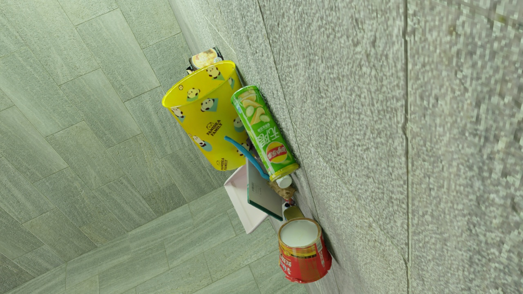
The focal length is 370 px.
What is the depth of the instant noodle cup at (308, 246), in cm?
94.3
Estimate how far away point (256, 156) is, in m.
0.958
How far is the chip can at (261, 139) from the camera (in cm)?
84.4
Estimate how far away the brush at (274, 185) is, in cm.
100.8
